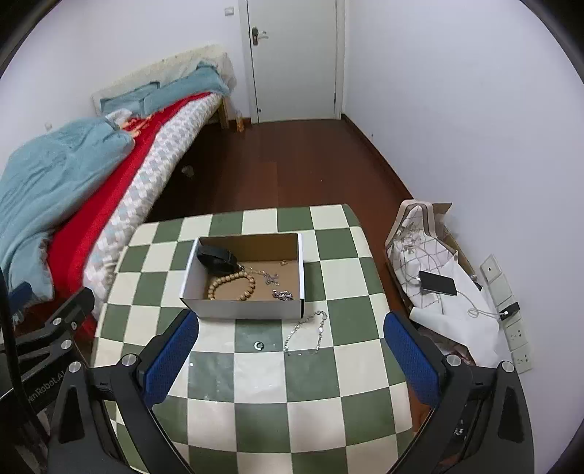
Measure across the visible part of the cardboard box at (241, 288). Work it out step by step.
Actual span: about 13.8 cm
Edge pixels: (241, 235), (241, 318)
Span in the image = 318 - 235 = 83 px
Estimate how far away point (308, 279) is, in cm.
39.9
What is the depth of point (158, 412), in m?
0.240
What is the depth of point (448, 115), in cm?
65.3
